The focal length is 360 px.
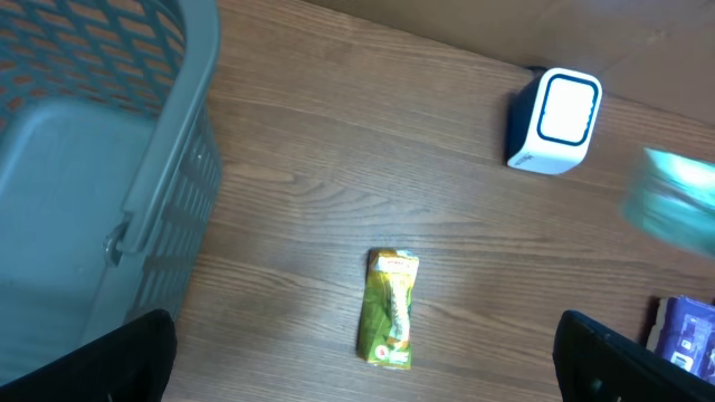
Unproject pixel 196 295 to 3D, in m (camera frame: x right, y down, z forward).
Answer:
(-0.194, 0.110, 0.427)

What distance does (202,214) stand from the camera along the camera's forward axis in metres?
0.379

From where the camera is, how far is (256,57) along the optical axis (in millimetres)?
490

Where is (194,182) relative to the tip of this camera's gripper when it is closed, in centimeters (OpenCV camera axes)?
(-14.0, -5.1, 21.4)

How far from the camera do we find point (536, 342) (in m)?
0.485

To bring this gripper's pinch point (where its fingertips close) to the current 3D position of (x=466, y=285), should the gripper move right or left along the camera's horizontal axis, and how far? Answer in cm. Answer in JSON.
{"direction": "right", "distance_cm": 14.3}

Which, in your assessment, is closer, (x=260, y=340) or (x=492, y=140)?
(x=260, y=340)

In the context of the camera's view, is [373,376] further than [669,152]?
No

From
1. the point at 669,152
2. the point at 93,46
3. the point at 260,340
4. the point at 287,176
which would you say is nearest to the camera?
the point at 93,46

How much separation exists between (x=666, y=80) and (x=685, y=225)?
222 mm

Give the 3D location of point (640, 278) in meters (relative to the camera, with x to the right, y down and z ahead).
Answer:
(0.412, 0.112, 0.526)

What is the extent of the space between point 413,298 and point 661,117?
0.509m

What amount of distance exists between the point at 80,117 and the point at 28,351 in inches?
10.41

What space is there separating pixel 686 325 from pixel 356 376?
0.431 metres

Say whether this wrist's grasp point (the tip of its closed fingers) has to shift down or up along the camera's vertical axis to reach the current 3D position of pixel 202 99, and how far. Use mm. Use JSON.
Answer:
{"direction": "up", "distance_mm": 90}

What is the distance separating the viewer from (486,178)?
51.4cm

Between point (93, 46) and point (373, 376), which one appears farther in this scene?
point (373, 376)

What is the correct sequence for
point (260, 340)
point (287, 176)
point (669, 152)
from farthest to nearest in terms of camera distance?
point (669, 152) → point (287, 176) → point (260, 340)

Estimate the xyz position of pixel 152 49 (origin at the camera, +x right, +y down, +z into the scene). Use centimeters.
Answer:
(-16.9, -12.5, 29.3)

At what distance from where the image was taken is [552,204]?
0.524 m

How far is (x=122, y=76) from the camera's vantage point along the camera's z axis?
337mm

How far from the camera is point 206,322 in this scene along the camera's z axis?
0.424 m

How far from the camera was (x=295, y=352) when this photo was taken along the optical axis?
0.434 meters

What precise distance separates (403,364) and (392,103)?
339mm

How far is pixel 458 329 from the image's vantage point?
47.1 cm

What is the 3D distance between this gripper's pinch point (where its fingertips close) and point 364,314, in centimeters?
36.8

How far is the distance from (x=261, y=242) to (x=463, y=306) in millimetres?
273
